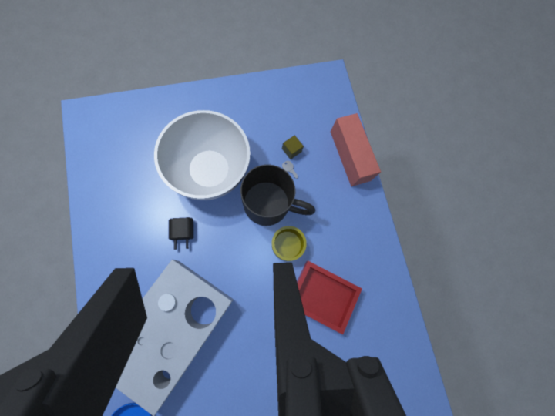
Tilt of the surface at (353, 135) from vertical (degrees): 90
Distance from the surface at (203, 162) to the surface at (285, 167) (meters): 0.14
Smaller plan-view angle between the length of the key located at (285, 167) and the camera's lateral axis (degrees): 54
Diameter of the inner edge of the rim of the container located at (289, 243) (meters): 0.05
